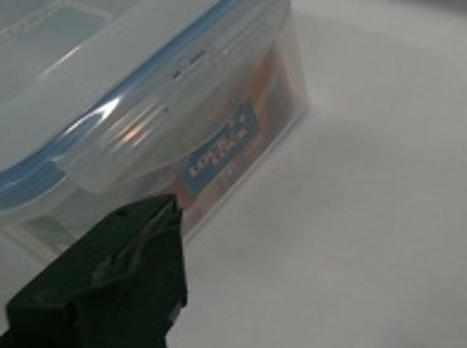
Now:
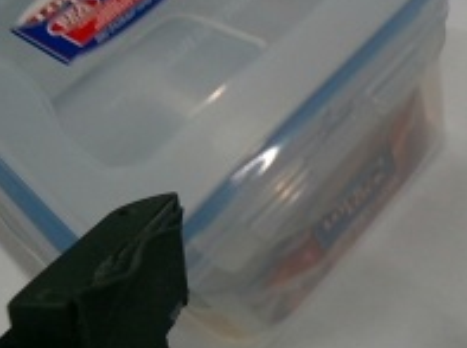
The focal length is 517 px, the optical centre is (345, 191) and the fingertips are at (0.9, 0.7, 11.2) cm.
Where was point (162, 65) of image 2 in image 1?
[30, 25]
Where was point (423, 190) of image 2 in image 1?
[291, 153]
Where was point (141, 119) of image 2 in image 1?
[8, 68]
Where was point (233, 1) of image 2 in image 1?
out of view
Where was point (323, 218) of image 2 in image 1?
[189, 164]
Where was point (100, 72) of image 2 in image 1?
out of view
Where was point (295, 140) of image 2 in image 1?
[149, 79]
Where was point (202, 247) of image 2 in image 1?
[62, 166]
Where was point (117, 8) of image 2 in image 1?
out of view
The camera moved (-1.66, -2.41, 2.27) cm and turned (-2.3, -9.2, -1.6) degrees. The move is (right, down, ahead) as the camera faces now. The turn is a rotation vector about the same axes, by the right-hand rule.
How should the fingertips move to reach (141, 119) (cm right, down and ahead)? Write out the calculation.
Match in image 1: (8, 68)
Lens distortion: small
Corrected for the turn = (8, 68) rotated by (2.3, 9.2, 1.6) degrees = (117, 50)
Disparity in y = 50 - 119 = -69 px
Pixels from centre = 50 - 191 = -141 px
Depth = (focal length * move down - pixels from centre * move ahead) / disparity = (517 * (-2.41) - (-141) * 2.27) / (-69) = (-1245.97 - (-320.07)) / (-69) = -925.9 / (-69) = 13.4 cm
Right of the camera = (x - centre x) * depth / focal length = (141 - 345) * 13.4 / 517 = -5.3 cm
Down from the camera = (y - centre y) * depth / focal length = (119 - 191) * 13.4 / 517 = -1.9 cm
From the fingertips = (right, down, depth) - fingertips = (-5.3, -1.9, 13.4) - (0.9, 0.7, 11.2) = (-6.2, -2.6, 2.2) cm
If I closed now, would that point be between the fingertips? no
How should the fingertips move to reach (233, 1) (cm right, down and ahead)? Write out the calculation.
Match in image 1: out of view, so can't triangulate
Depth by eye ~ 14.8 cm
Right of the camera = (x - centre x) * depth / focal length = (233 - 345) * 14.8 / 517 = -3.2 cm
Down from the camera = (y - centre y) * depth / focal length = (1 - 191) * 14.8 / 517 = -5.4 cm
From the fingertips = (right, down, depth) - fingertips = (-3.2, -5.4, 14.8) - (0.9, 0.7, 11.2) = (-4.1, -6.1, 3.6) cm
If I closed now, would that point be between the fingertips? no
